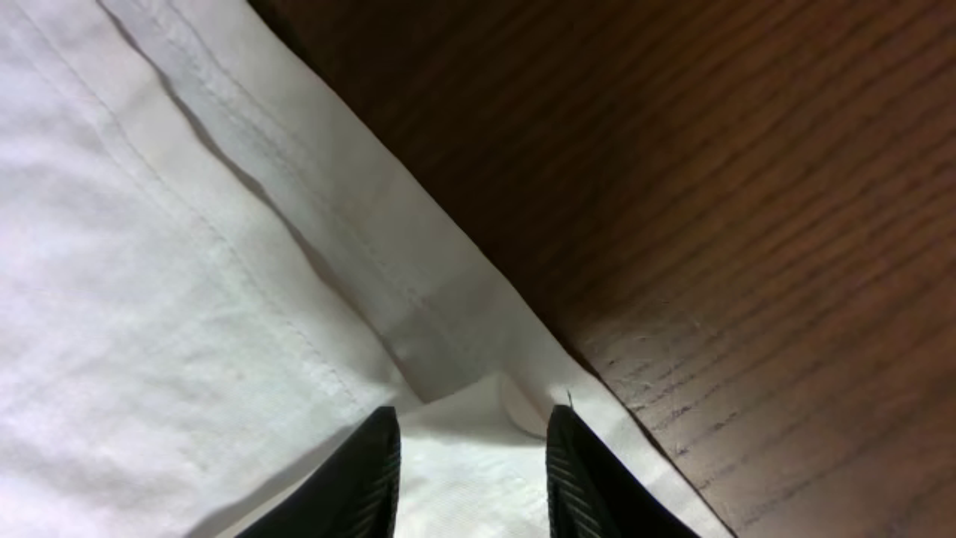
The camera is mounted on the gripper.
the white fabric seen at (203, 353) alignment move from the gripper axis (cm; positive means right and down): [-6.5, -0.4]
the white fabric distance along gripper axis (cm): 2.5
